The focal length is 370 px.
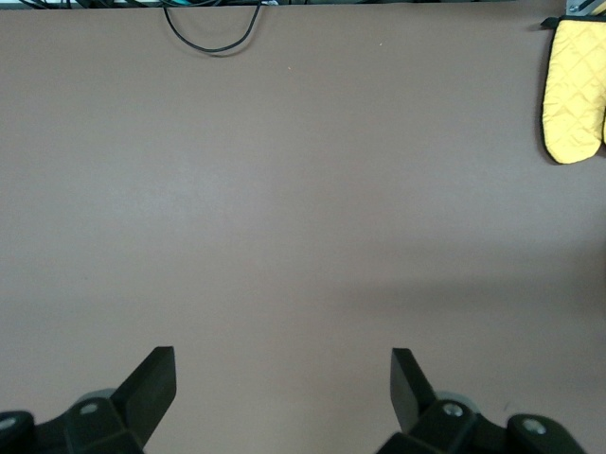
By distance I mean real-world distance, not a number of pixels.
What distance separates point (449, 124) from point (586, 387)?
50.9cm

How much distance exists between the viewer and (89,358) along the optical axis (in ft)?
2.03

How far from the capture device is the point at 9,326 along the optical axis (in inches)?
24.21

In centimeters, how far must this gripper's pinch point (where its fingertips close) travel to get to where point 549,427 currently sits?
10.2

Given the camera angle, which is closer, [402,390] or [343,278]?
[402,390]

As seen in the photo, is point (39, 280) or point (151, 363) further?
point (39, 280)

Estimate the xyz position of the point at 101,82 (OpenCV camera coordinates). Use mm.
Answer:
(-337, -245, 600)

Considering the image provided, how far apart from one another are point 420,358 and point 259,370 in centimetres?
27.4

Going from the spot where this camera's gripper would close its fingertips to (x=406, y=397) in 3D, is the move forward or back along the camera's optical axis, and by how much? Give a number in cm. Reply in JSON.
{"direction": "back", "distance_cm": 4.0}

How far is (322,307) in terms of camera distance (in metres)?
0.62

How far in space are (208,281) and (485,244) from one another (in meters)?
0.47

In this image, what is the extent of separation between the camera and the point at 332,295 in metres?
0.62

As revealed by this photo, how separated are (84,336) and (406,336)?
0.55 m

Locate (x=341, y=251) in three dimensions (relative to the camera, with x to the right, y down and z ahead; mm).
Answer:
(59, 33, 613)

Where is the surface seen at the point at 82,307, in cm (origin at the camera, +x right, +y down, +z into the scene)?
(-37.7, 13.0, 61.5)

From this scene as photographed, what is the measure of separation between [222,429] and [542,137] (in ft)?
2.41

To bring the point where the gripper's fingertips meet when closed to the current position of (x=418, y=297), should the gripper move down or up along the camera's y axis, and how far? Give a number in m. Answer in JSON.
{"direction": "down", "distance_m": 0.050}

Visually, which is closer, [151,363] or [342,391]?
[151,363]

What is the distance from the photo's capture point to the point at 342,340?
0.62 meters

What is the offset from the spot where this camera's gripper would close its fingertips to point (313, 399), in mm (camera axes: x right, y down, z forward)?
(24, 226, 459)

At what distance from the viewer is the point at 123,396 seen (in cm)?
11.5

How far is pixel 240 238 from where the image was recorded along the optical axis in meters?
0.61

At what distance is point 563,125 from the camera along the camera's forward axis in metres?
0.59

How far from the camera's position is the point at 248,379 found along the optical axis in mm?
622

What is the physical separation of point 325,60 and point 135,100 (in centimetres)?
31.9
